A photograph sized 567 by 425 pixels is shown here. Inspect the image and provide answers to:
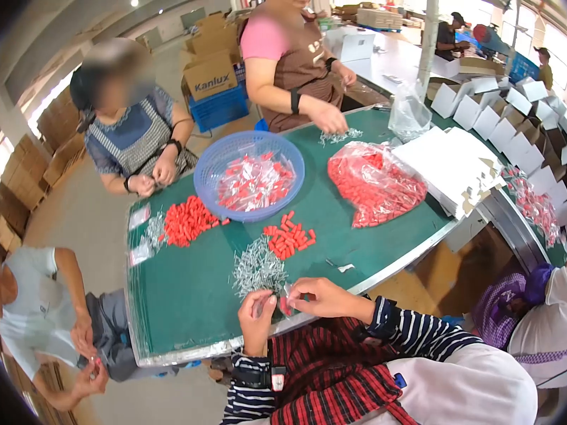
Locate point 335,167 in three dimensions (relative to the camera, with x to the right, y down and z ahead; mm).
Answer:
(140, -121, 573)

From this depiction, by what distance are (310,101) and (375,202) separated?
0.364 metres

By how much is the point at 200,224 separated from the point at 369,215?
445mm

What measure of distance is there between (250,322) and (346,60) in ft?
4.887

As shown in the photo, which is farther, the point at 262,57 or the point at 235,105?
the point at 235,105

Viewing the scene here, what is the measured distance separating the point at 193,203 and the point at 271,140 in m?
0.296

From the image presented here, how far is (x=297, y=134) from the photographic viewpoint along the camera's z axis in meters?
0.735

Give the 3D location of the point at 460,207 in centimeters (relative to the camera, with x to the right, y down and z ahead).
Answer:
(46.6, -0.7, 43.7)

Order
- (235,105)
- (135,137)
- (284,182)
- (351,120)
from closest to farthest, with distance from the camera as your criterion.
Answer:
(284,182)
(135,137)
(351,120)
(235,105)

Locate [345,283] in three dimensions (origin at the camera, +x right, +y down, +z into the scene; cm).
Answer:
(13.3, 15.5, 44.5)

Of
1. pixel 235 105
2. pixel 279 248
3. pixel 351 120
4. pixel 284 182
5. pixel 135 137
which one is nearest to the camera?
pixel 279 248

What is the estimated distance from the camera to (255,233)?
55.1 centimetres

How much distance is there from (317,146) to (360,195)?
0.257m

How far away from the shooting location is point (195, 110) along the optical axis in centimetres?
192.9

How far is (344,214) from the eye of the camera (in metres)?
0.538

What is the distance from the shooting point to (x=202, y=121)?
6.497 feet

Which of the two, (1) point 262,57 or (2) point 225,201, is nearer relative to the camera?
(2) point 225,201

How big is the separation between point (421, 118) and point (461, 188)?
34.6 centimetres

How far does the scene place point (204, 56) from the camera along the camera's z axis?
5.488 ft

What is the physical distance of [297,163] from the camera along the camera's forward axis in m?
0.541

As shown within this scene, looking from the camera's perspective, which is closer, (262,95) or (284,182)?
(284,182)

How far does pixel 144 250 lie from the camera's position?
0.555 metres

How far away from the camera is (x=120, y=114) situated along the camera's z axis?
0.572 m
